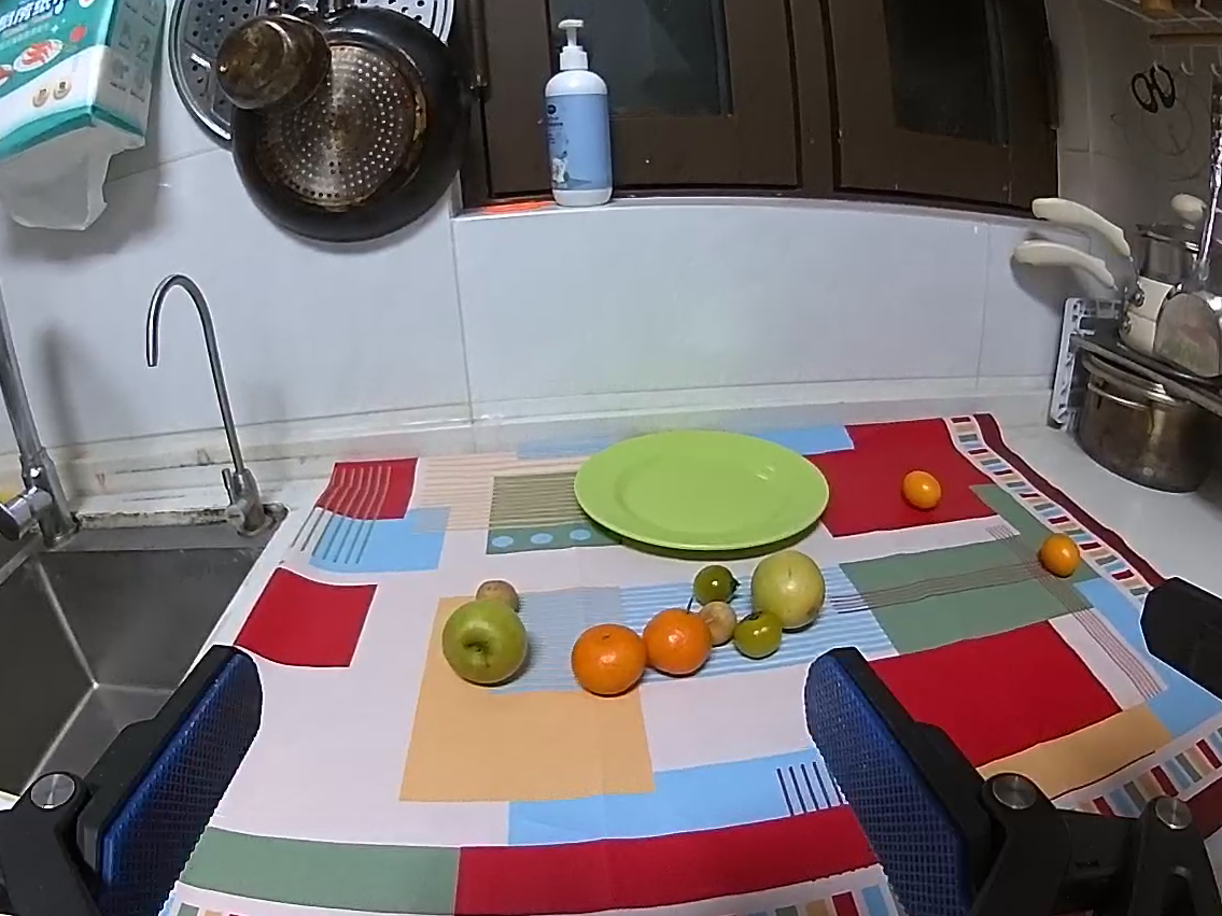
the green apple at pixel (483, 637) aperture needed: 0.05 meters
camera range to the patchwork cloth: 0.26 meters
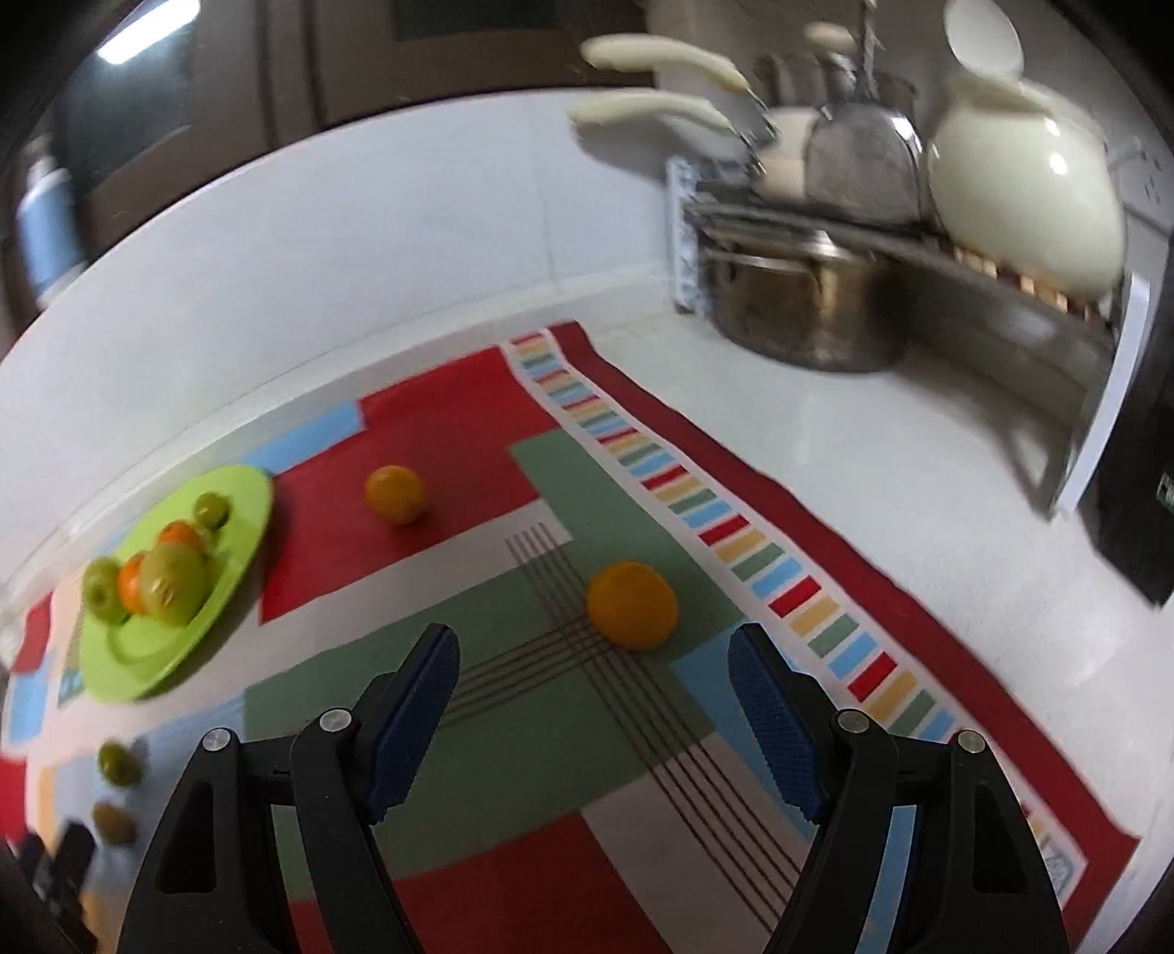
the small orange at pixel (633, 610) aperture needed: 0.04 meters
camera range to the small orange at pixel (633, 610): 0.16 meters
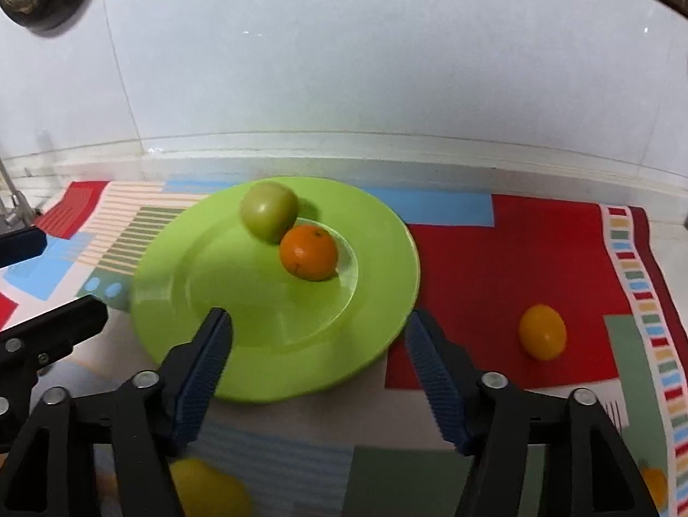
camera range to the small orange fruit at pixel (309, 253): 0.23 meters
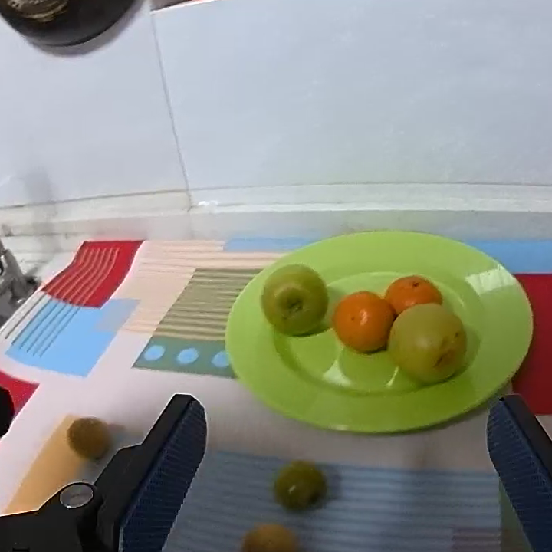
camera range to the small orange fruit at pixel (363, 319): 0.31 meters
